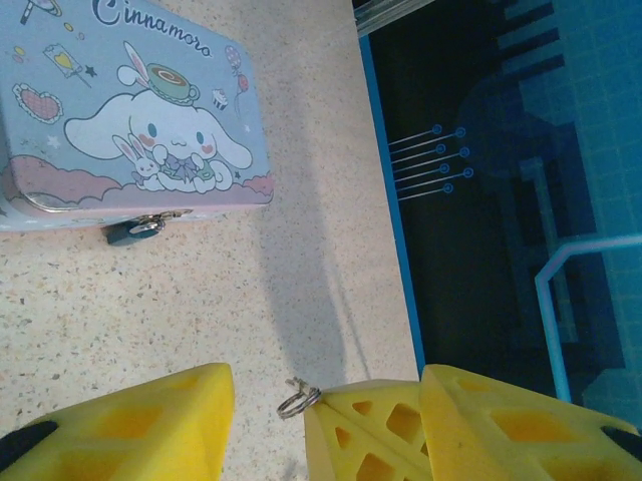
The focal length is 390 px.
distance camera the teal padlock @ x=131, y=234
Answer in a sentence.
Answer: I'd say 25.6 cm.
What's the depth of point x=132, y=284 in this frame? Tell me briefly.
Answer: Around 27.7 cm.
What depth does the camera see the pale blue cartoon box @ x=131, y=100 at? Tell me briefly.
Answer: Somewhere near 21.6 cm.
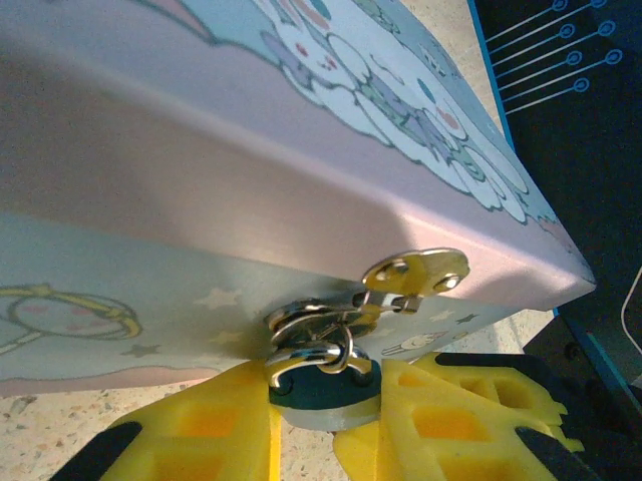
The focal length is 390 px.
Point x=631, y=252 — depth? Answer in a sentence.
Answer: That's 51.3 cm.
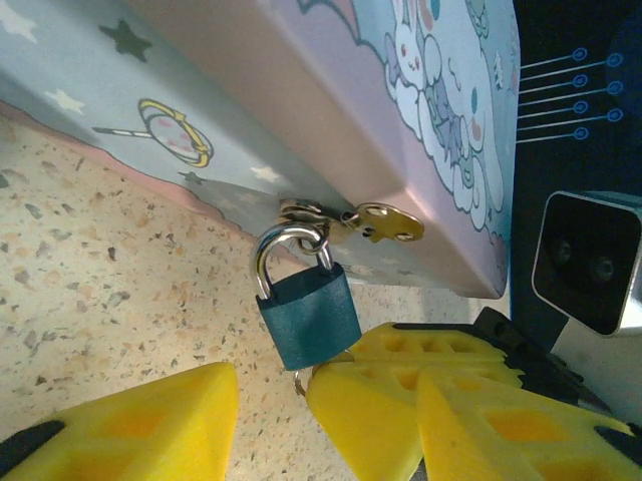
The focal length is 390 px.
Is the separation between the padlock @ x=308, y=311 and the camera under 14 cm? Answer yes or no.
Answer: Yes
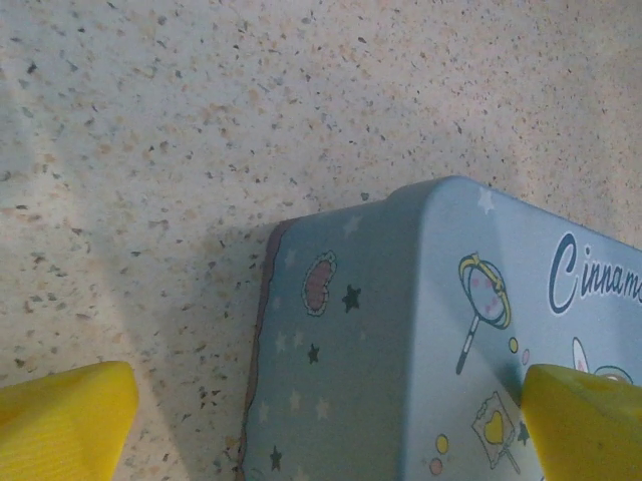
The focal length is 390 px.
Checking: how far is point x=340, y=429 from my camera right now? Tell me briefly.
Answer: Looks like 8.6 cm.
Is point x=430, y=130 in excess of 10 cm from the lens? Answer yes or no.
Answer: Yes
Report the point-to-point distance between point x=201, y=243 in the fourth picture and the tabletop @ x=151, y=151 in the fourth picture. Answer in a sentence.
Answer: They're about 3.3 cm apart.
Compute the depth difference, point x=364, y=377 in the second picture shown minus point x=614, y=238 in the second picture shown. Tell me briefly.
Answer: Approximately -44.1 cm.
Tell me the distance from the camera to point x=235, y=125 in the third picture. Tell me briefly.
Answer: 6.8 cm from the camera.
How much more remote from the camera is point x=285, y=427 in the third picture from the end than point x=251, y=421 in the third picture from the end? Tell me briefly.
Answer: Around 10.4 cm deeper.
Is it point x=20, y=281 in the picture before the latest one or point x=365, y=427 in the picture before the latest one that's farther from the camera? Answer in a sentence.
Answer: Point x=365, y=427 in the picture before the latest one is further away.
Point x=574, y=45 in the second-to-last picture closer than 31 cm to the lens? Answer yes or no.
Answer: No
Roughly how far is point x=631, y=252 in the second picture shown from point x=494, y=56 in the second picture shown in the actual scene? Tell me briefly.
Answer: Straight line: 33.3 cm.
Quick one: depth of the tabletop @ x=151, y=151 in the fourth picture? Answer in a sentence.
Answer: It's about 12.1 cm away.
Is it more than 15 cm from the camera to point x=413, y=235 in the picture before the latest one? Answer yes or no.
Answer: No
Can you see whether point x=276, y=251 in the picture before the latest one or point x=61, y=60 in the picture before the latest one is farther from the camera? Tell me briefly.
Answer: Farther: point x=276, y=251 in the picture before the latest one
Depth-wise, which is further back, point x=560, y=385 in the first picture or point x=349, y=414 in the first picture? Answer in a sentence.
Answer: That's point x=560, y=385 in the first picture.
